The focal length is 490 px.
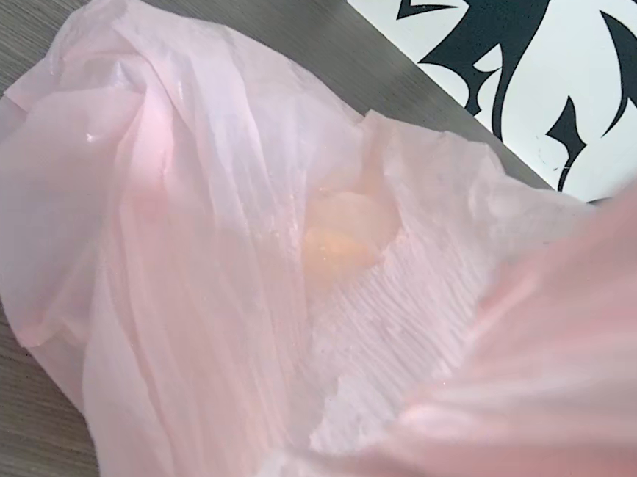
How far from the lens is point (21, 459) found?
17.4cm

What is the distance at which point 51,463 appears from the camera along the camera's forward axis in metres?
0.18

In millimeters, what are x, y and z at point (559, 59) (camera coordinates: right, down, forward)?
(297, -213, 677)

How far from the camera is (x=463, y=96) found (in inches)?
27.75

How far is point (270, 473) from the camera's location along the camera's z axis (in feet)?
0.32

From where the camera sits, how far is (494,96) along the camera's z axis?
2.327 feet

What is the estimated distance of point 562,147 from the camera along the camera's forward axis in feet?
2.60

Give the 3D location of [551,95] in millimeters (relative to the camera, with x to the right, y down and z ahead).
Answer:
(305, -180, 717)

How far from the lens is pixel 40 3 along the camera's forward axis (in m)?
0.26

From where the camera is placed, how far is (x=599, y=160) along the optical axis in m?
0.82

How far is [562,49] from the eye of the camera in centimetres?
66.7

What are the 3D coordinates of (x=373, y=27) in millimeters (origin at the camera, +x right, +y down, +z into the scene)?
(59, -227, 583)
